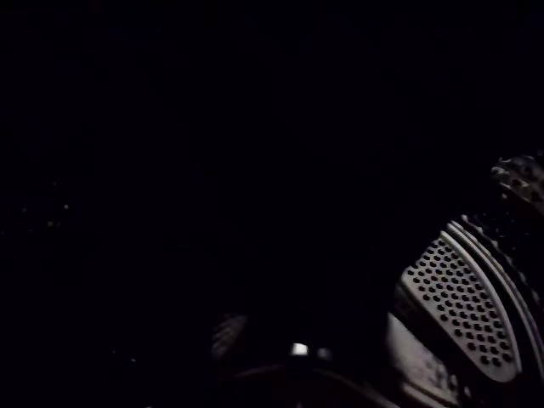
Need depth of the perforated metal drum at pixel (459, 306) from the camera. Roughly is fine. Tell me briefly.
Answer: About 37 centimetres.
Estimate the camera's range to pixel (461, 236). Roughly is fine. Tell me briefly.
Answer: It's 40 centimetres away.
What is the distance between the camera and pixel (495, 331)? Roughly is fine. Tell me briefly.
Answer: Roughly 34 centimetres from the viewpoint.
